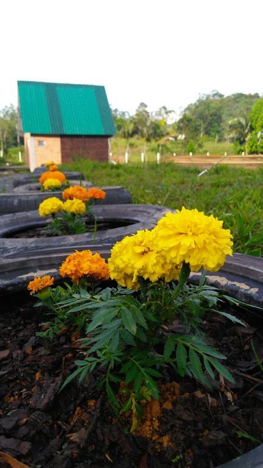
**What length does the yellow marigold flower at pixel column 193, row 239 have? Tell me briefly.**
8.0cm, roughly.

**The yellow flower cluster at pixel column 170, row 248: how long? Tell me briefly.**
Around 12.4cm long.

